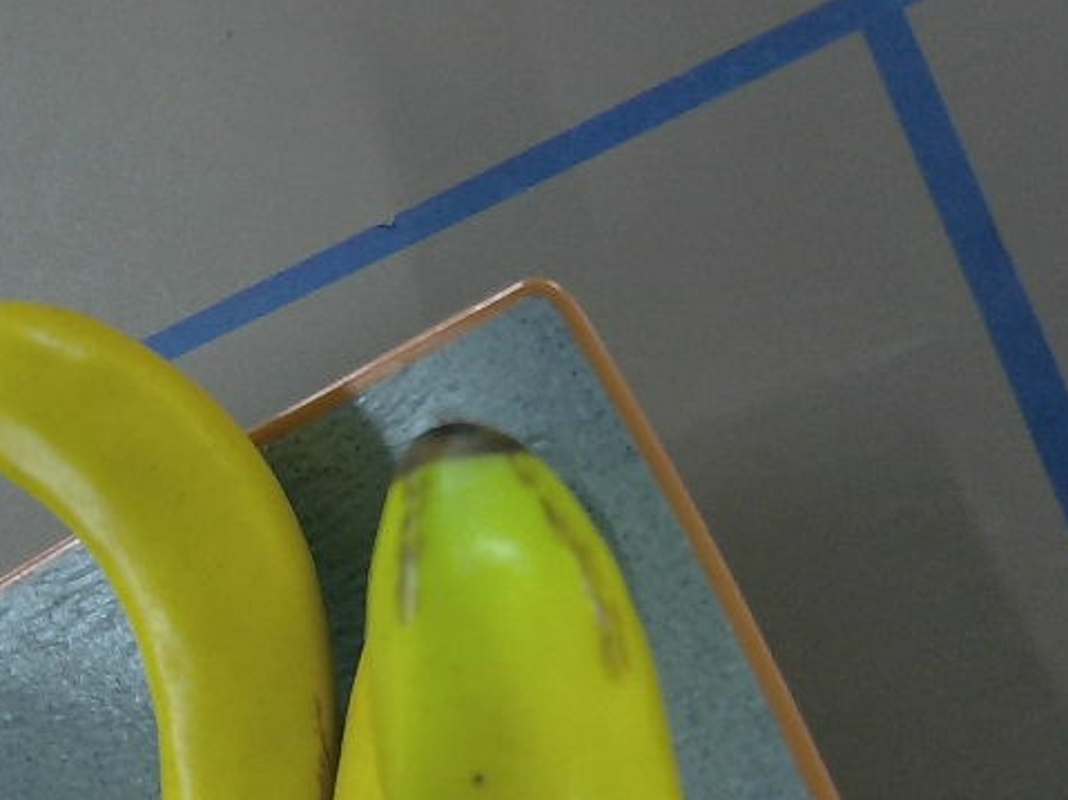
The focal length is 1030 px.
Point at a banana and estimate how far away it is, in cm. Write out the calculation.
Position in the image: (531, 787)
Opposite edges: (380, 773), (666, 721)
Apparent size = sqrt((666 - 380)**2 + (773 - 721)**2) = 291 px
Real size ~ 4.2 cm
Distance from the camera = focal length * real size / apparent size = 1030 * 4.2 / 291 = 14.9 cm
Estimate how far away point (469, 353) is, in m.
0.213
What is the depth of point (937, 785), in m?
0.232
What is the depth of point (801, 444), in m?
0.248
